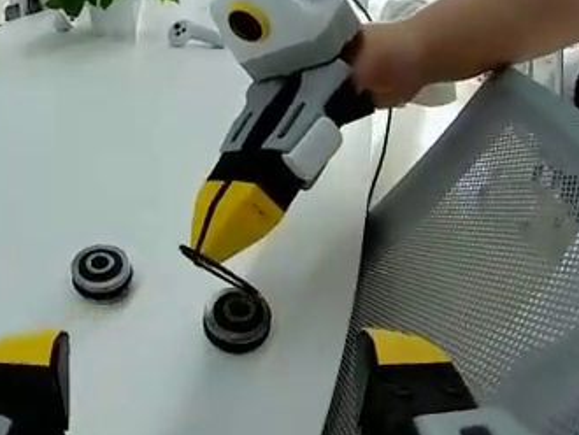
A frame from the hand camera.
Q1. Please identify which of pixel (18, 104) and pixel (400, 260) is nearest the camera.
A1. pixel (400, 260)

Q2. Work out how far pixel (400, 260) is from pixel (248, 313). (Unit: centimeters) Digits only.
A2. 14

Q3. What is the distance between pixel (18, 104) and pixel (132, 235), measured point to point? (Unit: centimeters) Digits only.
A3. 35

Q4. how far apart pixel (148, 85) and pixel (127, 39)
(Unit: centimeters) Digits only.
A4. 32

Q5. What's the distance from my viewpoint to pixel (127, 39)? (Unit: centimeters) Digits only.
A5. 73

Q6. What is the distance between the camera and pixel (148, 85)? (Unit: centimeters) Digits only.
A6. 52

